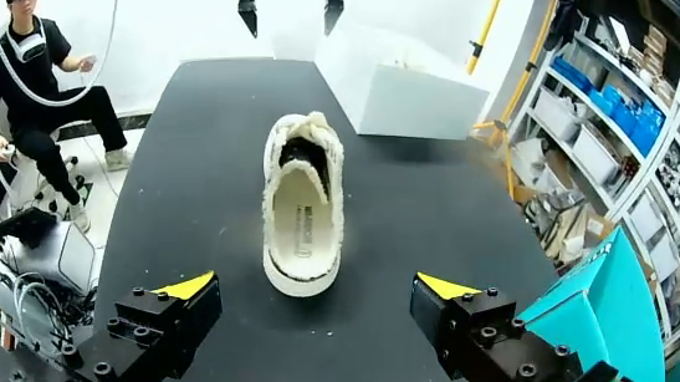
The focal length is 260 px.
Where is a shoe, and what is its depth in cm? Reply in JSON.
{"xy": [305, 152], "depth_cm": 29.2}
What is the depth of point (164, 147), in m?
0.364
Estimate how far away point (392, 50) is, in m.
0.661
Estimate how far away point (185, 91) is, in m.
0.496
